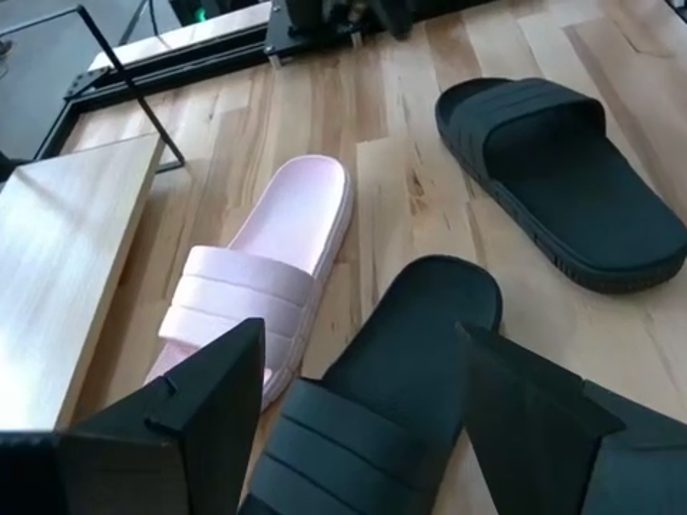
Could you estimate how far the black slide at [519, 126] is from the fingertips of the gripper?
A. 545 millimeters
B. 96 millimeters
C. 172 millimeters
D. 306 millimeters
D
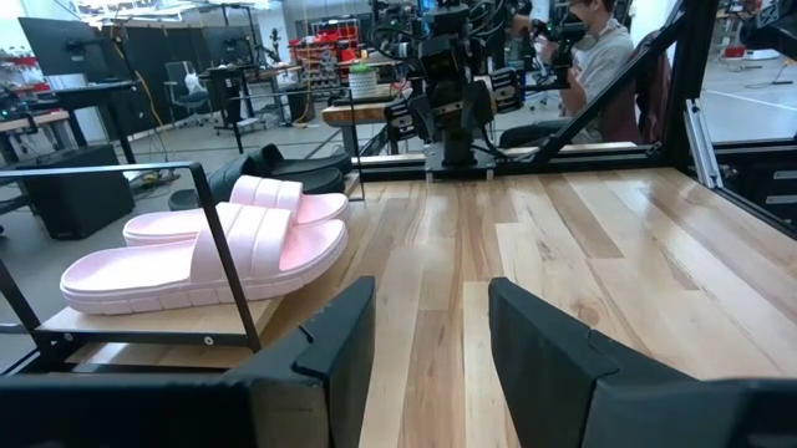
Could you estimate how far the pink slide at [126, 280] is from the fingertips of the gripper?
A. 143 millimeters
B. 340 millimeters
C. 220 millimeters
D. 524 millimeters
B
